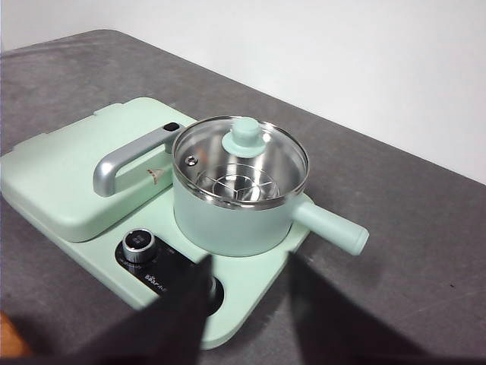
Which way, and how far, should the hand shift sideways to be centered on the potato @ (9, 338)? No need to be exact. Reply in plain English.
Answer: In the left-right direction, the potato @ (9, 338) is displaced from the claw by 21 centimeters to the left.
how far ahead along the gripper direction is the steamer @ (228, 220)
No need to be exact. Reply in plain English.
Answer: Only counting the approach direction, the steamer @ (228, 220) is forward of the fingertip plane by 21 centimeters.
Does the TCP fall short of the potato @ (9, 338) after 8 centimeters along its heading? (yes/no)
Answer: Yes.
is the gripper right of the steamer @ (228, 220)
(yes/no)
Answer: Yes.
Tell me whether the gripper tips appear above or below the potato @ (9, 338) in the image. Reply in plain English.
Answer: The gripper tips appear above the potato @ (9, 338) in the image.
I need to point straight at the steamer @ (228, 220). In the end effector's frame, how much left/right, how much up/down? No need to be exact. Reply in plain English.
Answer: To center the steamer @ (228, 220) on the tool axis, the gripper moves 2 centimeters to the left and 9 centimeters down.
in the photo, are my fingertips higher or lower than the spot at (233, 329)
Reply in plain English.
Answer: In the photo, the fingertips appear higher than the spot at (233, 329).
